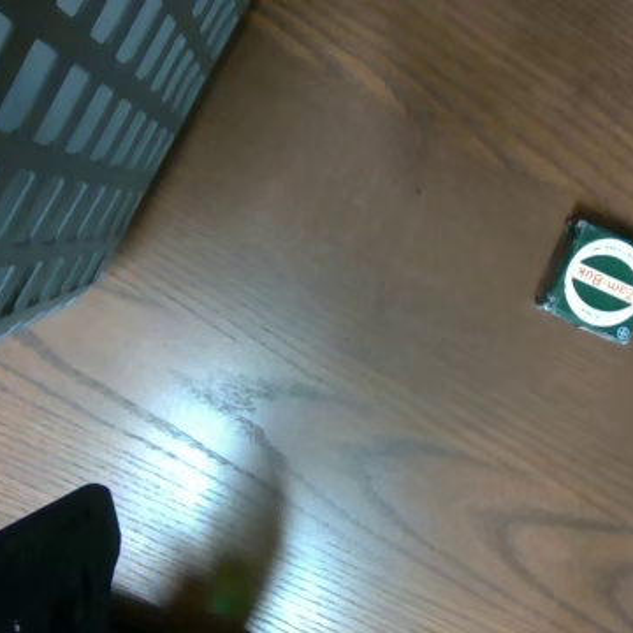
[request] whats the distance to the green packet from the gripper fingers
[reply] 30.4 cm
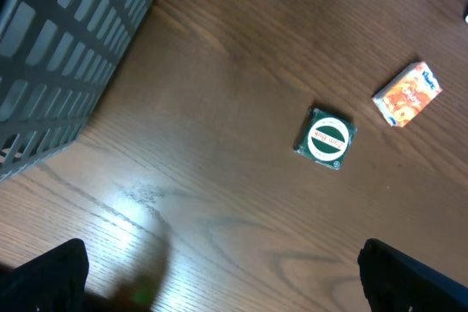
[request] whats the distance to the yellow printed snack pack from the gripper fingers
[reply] 38.9 cm
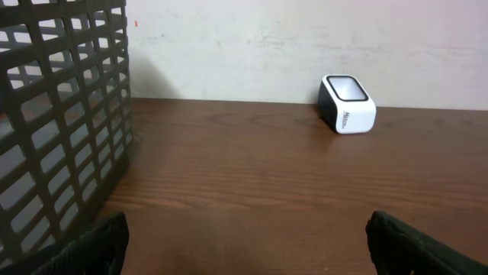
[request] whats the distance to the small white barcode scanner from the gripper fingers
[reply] 44.1 cm
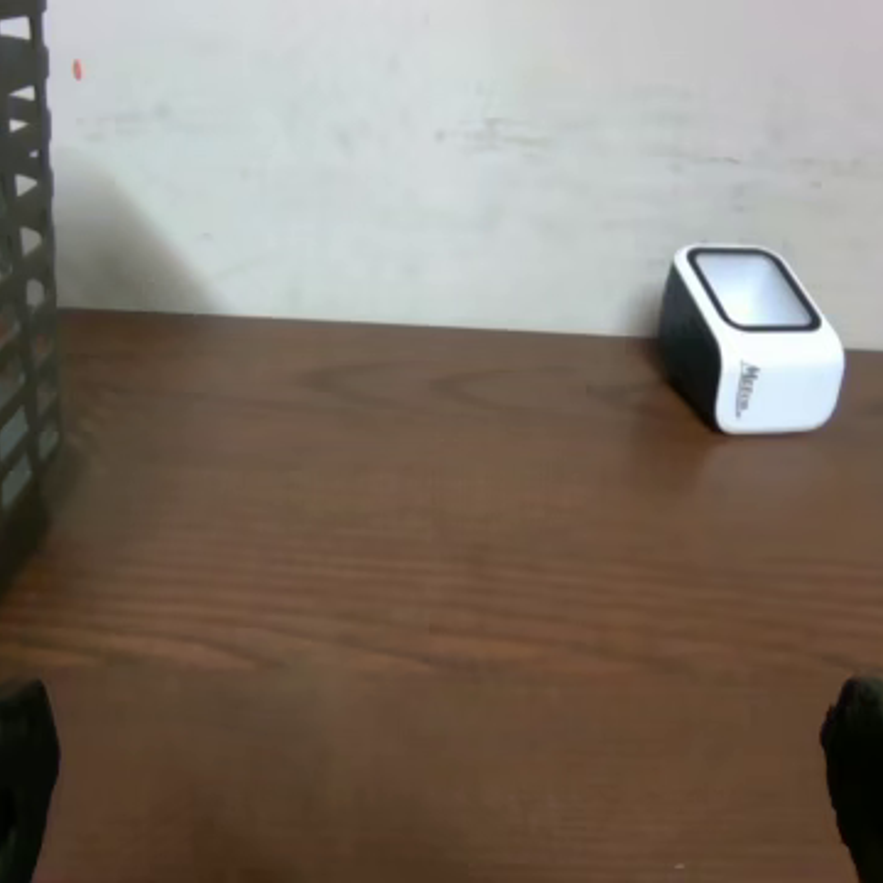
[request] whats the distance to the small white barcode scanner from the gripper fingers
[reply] 43.9 cm
